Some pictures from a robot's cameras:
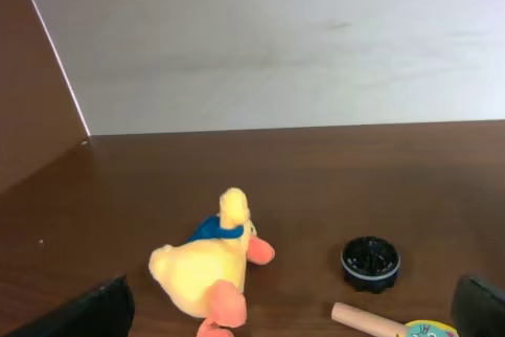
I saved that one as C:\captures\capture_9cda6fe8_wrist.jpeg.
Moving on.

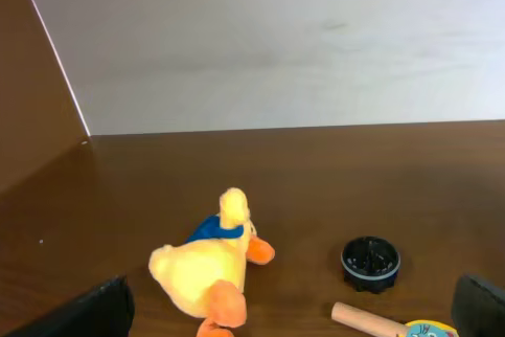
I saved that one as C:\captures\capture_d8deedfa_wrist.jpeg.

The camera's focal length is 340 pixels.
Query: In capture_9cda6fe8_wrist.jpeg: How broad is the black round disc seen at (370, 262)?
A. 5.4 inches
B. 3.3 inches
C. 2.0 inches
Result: C. 2.0 inches
